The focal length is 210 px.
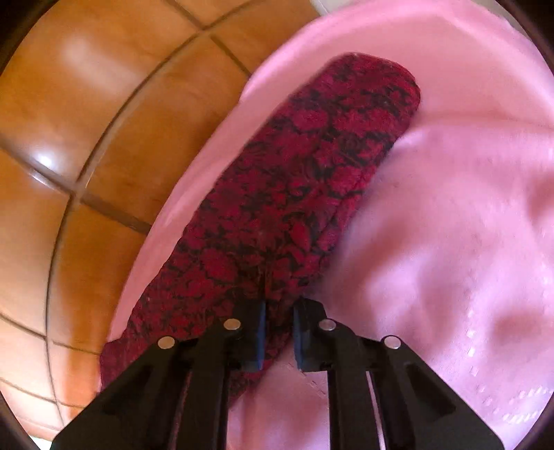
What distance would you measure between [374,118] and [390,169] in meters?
0.036

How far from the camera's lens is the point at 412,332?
0.079m

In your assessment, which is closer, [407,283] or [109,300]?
[407,283]

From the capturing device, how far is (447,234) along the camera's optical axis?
86 millimetres

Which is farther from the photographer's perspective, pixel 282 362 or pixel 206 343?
pixel 282 362

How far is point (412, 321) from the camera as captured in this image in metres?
0.082

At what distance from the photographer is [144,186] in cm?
31.7

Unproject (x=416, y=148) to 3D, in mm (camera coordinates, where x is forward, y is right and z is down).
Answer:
(112, 93, -57)

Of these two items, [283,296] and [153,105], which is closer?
[283,296]

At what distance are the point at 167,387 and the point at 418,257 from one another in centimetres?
12.2

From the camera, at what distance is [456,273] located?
3.00 inches

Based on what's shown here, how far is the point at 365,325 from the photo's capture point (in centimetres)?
9.4

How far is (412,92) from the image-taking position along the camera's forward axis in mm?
112

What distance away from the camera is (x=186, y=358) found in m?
0.065

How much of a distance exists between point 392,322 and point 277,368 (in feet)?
0.233

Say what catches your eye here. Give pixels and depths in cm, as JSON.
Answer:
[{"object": "pale pink quilted bedspread", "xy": [450, 242], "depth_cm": 8.3}]

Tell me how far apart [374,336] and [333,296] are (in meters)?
0.033

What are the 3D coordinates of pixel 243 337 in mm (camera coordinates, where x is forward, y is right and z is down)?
(74, -13, 40)
